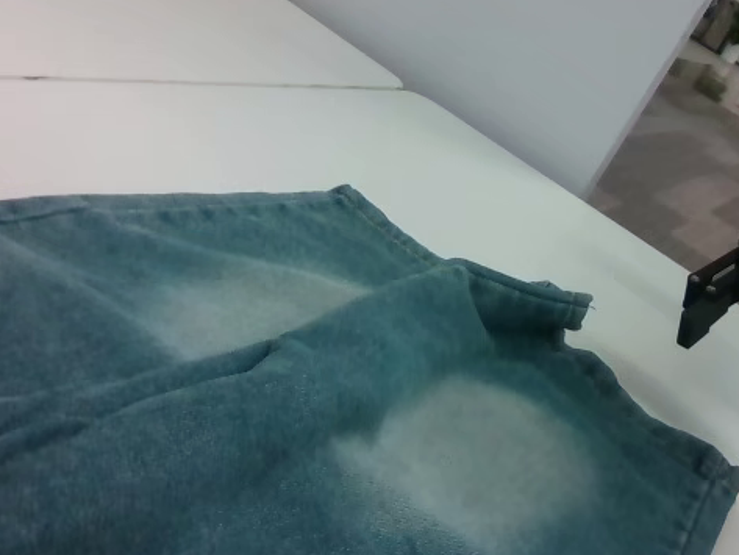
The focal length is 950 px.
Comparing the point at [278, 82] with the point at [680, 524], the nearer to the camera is the point at [680, 524].
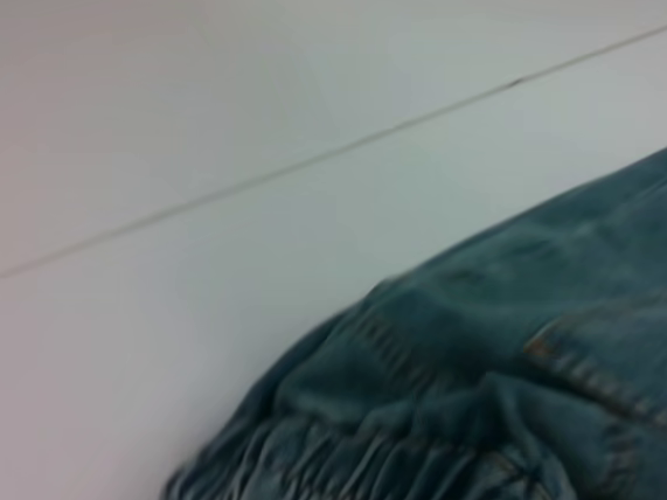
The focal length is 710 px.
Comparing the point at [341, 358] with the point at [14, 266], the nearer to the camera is the point at [341, 358].
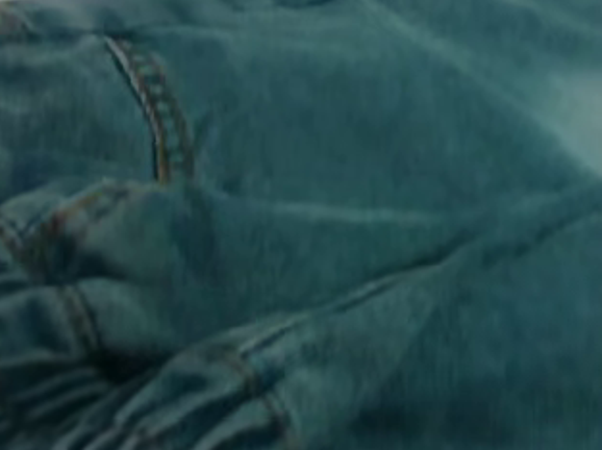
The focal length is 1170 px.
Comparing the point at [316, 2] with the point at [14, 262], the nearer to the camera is the point at [14, 262].
